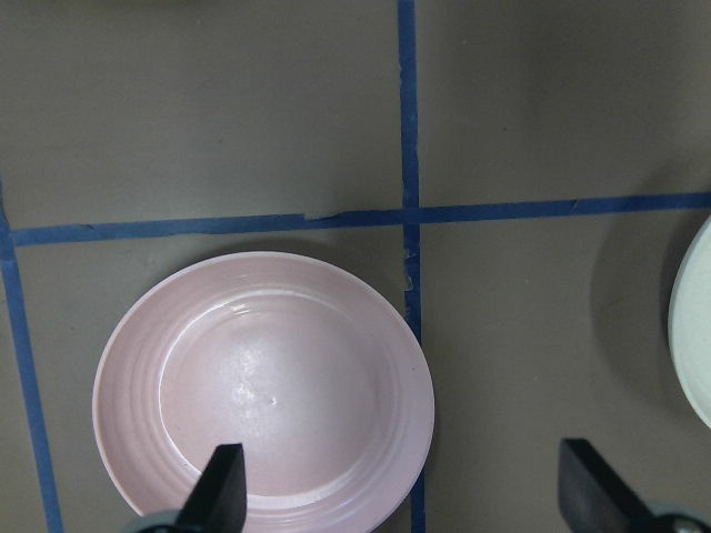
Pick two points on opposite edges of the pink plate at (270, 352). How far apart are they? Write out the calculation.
Real size ≈ 20.3 cm
Edge pixels: (93, 392), (432, 392)
Apparent size = 432 − 93 = 339 px
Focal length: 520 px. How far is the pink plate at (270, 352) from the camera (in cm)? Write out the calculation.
Distance = focal length × real size / apparent size = 520 × 20.3 / 339 = 31.1 cm
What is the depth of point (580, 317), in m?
0.332
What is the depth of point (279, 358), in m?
0.325
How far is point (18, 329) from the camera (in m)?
0.318
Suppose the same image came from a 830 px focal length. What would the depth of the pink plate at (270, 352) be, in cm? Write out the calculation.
Distance = focal length × real size / apparent size = 830 × 20.3 / 339 = 49.7 cm
